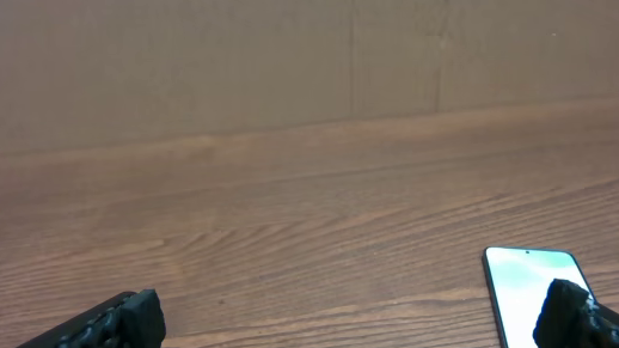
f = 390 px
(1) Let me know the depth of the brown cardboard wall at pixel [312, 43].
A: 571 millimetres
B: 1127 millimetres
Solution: A
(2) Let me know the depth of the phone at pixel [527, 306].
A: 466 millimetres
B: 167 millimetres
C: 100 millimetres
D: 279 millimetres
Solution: D
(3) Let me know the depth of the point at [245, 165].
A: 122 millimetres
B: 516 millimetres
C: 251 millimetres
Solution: B
